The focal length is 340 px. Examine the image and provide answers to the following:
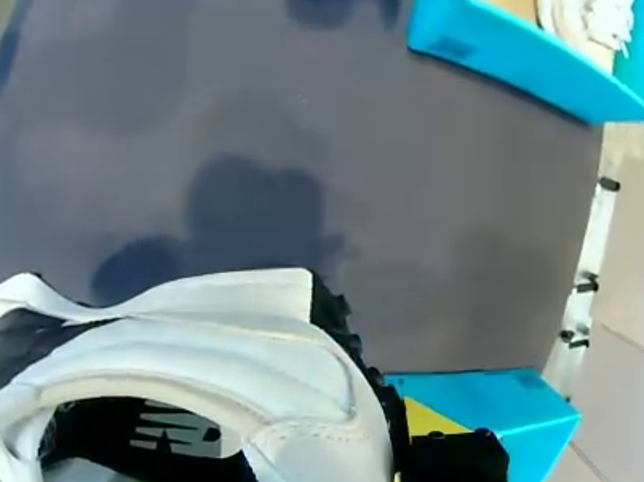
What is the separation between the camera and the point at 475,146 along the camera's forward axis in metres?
0.36

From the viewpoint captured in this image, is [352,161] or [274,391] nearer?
[274,391]

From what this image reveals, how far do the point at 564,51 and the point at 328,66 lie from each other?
0.786 ft

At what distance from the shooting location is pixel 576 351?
4.276 feet

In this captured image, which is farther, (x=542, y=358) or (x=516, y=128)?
(x=542, y=358)

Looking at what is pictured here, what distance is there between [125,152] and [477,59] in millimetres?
404

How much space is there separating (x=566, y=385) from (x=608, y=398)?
0.35m

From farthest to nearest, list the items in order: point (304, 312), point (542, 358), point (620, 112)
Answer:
point (542, 358)
point (620, 112)
point (304, 312)

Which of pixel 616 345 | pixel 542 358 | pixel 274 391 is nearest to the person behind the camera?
pixel 274 391

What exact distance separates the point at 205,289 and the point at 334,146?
26.5cm

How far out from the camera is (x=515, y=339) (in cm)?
42.4

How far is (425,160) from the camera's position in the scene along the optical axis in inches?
14.23

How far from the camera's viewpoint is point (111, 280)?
36.1 centimetres

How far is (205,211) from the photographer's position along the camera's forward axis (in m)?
0.36

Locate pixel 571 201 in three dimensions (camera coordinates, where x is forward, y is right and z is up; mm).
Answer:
(385, 352, 67)

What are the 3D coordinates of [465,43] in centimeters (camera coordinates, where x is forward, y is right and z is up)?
(27.5, 13.3, 20.4)

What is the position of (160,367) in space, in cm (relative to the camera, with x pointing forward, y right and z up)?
(7.8, -4.4, -3.2)

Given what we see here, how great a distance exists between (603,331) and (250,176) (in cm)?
164.2

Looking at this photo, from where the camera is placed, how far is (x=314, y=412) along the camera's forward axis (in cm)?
7.2

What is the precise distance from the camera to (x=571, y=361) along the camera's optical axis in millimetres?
1332

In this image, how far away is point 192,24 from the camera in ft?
1.01

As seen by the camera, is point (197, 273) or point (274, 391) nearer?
point (274, 391)

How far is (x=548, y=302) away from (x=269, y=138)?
17.66 inches
